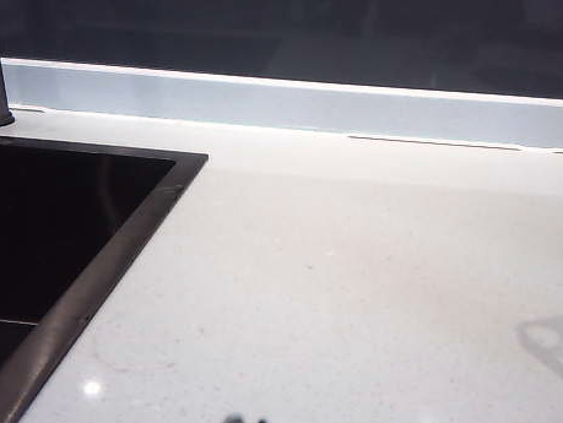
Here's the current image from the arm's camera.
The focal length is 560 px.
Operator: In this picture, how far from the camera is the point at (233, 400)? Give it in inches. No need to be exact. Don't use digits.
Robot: Ten inches
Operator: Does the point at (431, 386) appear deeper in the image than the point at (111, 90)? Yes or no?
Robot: No
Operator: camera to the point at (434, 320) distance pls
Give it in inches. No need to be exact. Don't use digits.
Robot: Thirteen inches
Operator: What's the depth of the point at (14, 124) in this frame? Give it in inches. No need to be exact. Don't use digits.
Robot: Twenty-five inches
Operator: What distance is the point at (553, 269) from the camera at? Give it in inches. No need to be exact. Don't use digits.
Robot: Fifteen inches
